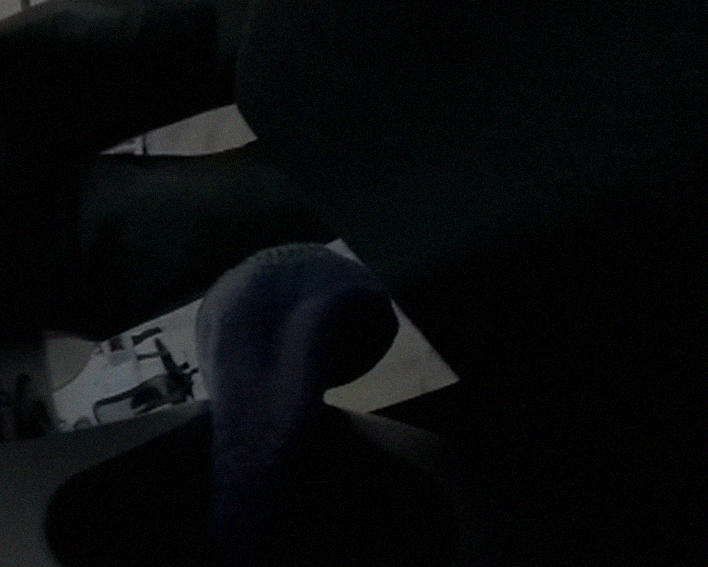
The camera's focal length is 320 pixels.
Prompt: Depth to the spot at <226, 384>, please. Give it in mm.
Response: Depth: 84 mm.

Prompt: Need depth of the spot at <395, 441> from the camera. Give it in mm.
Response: Its depth is about 79 mm.

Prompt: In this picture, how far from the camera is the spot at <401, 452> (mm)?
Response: Depth: 74 mm.

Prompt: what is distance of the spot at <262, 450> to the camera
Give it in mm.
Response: Around 78 mm.

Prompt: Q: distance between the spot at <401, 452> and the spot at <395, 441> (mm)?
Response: I'd say 5 mm.

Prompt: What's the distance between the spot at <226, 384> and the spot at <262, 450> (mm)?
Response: About 20 mm.

